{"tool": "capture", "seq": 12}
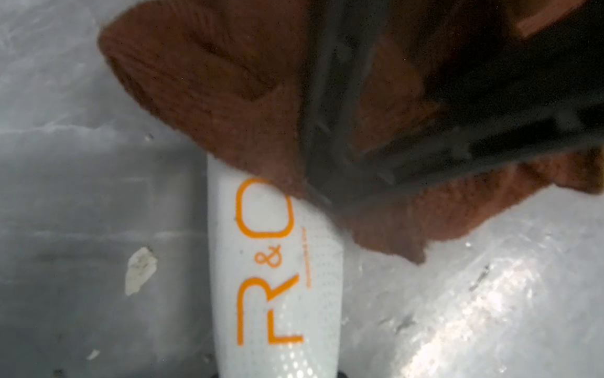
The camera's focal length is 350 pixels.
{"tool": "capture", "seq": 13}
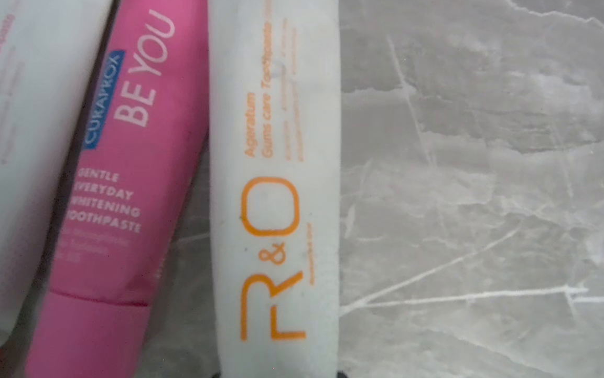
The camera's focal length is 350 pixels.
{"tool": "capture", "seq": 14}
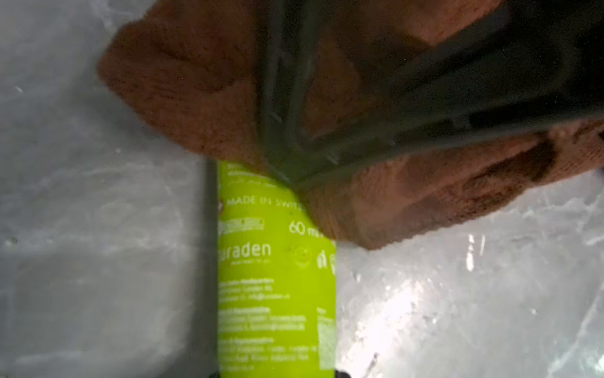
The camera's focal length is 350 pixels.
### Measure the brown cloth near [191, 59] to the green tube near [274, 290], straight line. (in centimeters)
Approx. 6.0 cm.

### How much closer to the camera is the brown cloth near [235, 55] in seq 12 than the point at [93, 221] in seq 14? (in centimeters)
2.3 cm.

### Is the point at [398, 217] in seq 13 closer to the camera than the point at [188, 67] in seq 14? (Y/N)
N.

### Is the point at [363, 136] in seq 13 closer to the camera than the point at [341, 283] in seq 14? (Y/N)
N.

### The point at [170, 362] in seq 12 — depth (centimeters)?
Approx. 10.1 cm.

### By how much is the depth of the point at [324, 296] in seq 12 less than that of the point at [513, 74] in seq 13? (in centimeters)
5.7 cm.

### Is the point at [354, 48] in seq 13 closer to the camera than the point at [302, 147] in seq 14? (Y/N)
N.

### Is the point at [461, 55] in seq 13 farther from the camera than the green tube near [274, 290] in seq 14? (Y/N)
Y.

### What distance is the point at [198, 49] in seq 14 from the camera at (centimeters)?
Approx. 9.2 cm.

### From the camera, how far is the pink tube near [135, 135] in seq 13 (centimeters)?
Approx. 10.5 cm.

